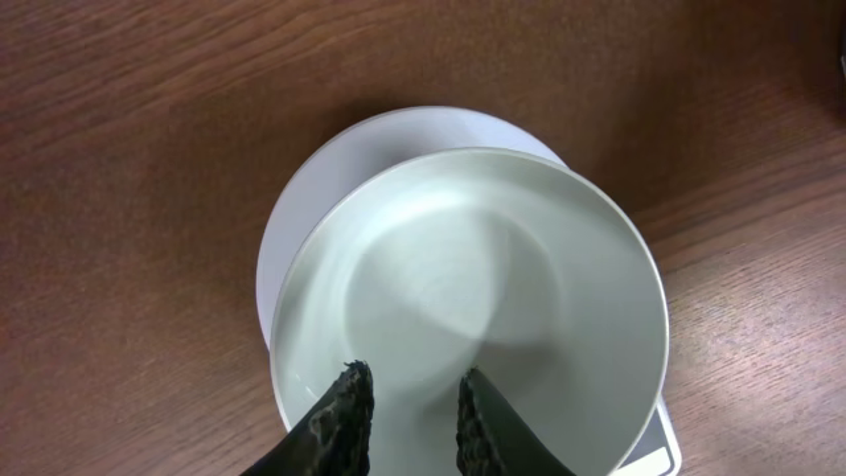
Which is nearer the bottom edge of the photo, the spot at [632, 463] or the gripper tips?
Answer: The spot at [632, 463].
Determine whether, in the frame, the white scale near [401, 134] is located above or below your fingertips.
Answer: Above.
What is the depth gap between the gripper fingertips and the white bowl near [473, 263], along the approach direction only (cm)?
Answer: 8 cm.
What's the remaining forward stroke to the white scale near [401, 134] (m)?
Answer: 0.10 m.
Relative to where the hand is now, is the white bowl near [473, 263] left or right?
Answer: Right.
